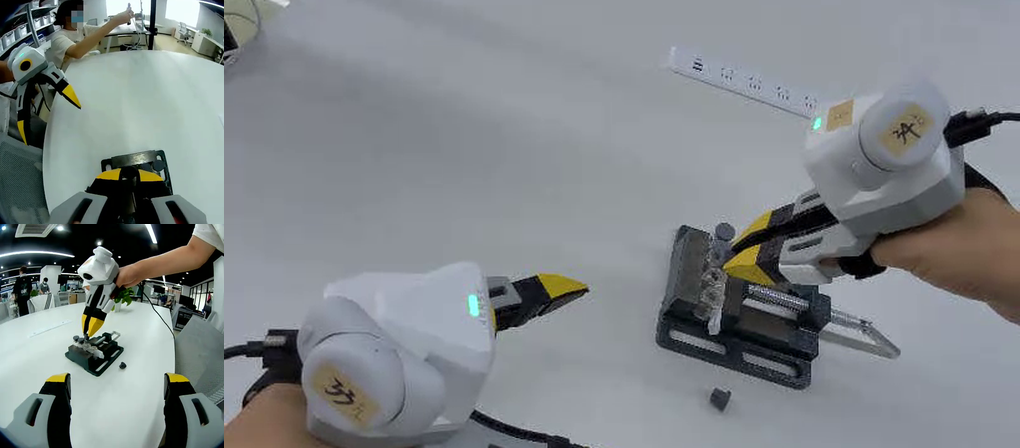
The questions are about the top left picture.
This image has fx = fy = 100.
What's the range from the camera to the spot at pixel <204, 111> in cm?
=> 23.1 centimetres
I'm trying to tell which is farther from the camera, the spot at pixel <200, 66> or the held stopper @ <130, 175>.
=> The spot at pixel <200, 66>
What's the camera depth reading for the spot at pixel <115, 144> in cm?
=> 22.5 centimetres
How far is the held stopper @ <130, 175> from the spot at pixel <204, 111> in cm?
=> 31.2 centimetres
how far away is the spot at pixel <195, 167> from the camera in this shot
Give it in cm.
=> 15.6 centimetres
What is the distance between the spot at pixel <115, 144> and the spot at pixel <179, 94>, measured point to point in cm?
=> 25.4 centimetres
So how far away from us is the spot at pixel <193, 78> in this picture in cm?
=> 32.1 centimetres
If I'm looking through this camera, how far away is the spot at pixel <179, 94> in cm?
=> 28.0 centimetres
